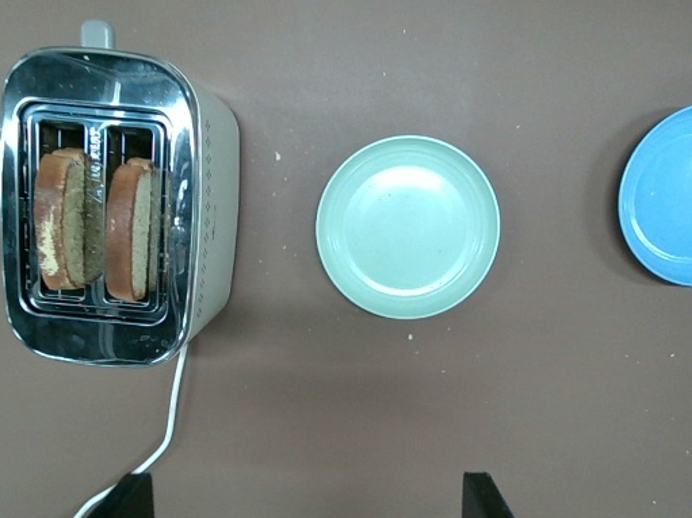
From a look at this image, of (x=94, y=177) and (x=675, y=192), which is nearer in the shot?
(x=94, y=177)

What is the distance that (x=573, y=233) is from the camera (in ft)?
1.95

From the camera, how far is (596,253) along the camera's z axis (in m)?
0.60

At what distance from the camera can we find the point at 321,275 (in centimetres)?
59.8

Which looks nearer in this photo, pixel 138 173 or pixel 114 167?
pixel 138 173

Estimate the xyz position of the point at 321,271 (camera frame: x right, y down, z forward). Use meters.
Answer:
(-0.028, 0.014, 0.597)

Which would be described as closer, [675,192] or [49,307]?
[49,307]

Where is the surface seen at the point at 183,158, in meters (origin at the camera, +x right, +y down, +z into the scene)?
(-0.125, -0.077, 0.405)

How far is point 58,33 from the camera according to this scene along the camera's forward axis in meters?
0.56

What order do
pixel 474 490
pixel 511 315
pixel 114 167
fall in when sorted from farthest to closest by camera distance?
pixel 511 315
pixel 114 167
pixel 474 490

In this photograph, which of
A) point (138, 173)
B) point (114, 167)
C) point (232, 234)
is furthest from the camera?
point (232, 234)

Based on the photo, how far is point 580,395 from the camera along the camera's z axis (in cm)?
61.9

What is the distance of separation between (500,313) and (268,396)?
28.9cm

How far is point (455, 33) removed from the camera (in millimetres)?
566

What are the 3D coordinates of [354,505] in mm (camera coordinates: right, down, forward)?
(10, 307, 636)

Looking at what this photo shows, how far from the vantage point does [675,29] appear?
0.57 m

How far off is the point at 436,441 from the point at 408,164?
0.33 m

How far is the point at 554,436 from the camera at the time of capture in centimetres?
62.5

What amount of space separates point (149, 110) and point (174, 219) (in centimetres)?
8.3

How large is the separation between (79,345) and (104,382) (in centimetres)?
21.7

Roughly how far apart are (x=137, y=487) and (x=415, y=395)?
51.1 cm

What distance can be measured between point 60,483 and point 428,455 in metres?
0.46

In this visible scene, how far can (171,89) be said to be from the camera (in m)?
0.40
